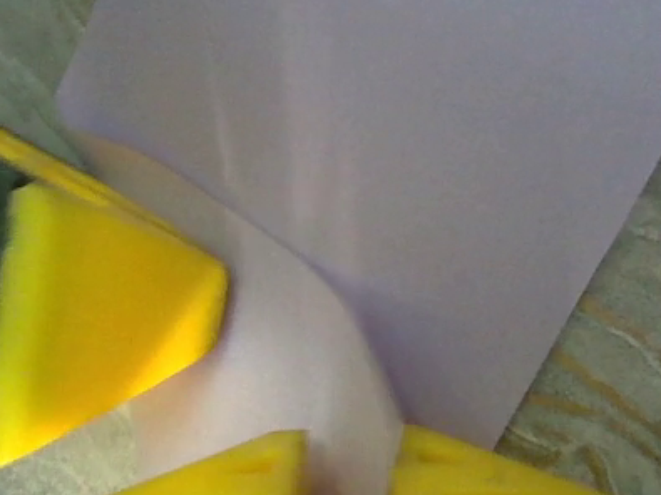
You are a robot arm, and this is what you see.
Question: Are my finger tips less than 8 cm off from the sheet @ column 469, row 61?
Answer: yes

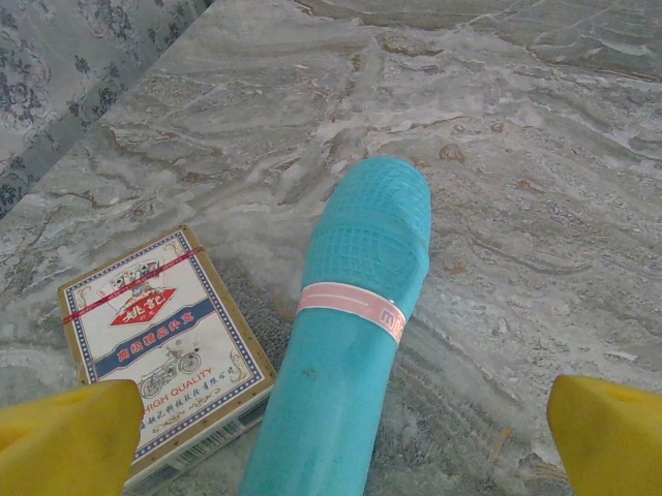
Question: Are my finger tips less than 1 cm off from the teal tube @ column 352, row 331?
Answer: no

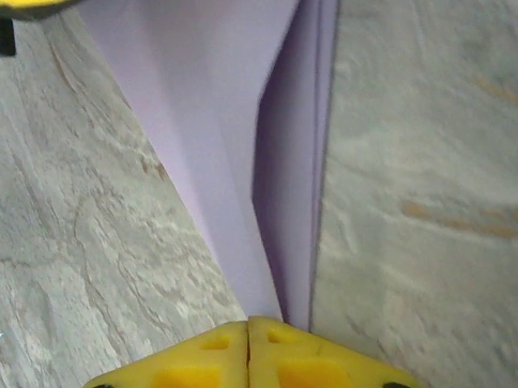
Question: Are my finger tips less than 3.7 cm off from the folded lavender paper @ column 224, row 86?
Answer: no

